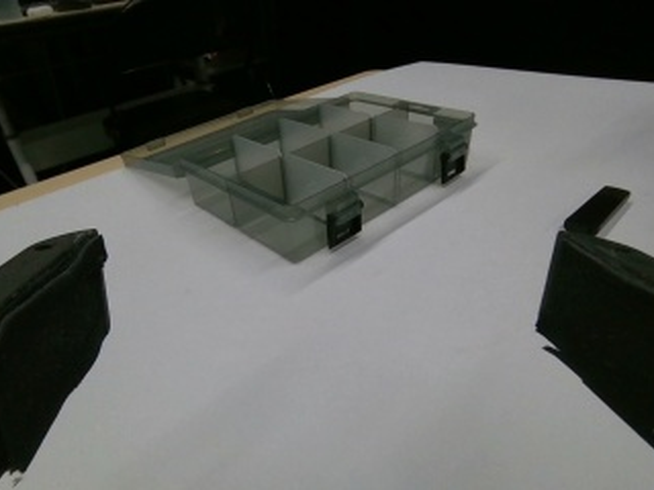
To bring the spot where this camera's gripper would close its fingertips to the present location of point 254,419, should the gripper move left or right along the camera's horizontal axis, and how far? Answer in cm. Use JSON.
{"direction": "left", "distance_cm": 3.2}

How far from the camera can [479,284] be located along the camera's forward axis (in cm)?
25.0

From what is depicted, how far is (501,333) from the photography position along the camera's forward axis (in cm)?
21.9

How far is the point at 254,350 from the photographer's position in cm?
21.7

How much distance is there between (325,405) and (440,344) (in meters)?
0.06

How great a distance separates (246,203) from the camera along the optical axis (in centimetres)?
27.2

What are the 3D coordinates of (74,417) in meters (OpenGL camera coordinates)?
(-0.112, -0.077, -0.187)

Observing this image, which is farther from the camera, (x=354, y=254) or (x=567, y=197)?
(x=567, y=197)

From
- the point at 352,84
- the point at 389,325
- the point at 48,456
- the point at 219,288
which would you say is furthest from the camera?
the point at 352,84

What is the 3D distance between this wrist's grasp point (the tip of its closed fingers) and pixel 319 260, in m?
0.17

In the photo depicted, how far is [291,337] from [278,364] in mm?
18

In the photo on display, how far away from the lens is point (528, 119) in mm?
465

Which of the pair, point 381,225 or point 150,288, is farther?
point 381,225

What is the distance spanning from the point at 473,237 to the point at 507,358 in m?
0.10

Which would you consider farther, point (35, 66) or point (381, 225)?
point (35, 66)

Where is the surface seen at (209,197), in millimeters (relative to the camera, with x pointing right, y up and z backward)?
(-88, 36, -324)

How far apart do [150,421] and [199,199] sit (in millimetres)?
191

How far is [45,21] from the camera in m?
1.06

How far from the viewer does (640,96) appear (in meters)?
0.51

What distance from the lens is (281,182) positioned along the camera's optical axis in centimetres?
31.8

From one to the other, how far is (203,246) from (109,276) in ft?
0.21

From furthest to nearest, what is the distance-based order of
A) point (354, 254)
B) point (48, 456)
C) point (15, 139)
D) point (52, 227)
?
1. point (15, 139)
2. point (52, 227)
3. point (354, 254)
4. point (48, 456)

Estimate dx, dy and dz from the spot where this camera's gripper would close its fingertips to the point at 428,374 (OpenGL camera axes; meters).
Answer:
(0.043, -0.056, -0.089)

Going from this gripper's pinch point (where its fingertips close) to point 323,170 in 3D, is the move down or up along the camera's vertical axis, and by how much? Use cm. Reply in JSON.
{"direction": "up", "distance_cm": 4.9}

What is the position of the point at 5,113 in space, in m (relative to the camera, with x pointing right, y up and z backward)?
(-1.005, 0.412, -1.302)

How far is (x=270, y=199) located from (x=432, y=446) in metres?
0.16

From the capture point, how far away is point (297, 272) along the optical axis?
26.8 centimetres
